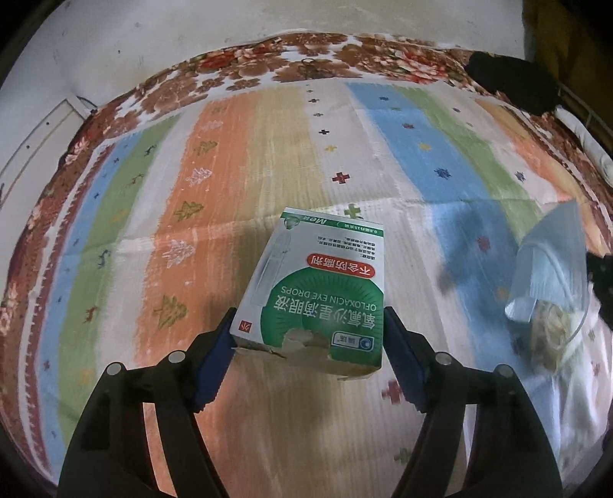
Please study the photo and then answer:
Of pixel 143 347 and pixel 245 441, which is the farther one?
pixel 143 347

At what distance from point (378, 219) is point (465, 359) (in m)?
0.161

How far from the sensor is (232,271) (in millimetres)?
215

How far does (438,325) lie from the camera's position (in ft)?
0.570

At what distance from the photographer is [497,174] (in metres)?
0.267

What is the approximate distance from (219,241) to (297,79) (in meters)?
0.486

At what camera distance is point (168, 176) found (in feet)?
0.999

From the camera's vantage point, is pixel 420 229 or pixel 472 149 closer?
pixel 420 229

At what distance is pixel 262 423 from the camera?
0.146m

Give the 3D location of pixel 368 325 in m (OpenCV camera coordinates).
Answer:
(0.028, 0.034, 0.105)

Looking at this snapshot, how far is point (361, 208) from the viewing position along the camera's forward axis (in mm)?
240

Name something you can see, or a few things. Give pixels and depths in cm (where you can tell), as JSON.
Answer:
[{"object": "striped cloth", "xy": [230, 172], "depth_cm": 29.0}, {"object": "wrapper", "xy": [552, 330]}, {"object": "mask", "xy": [552, 261]}]

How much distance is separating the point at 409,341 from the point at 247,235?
0.192m

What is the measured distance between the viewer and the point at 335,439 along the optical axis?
136 mm

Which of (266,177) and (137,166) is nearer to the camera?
(266,177)

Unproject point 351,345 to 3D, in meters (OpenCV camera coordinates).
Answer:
(0.019, 0.041, 0.099)

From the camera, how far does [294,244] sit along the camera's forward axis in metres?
0.137

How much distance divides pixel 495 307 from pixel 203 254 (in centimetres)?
30.2
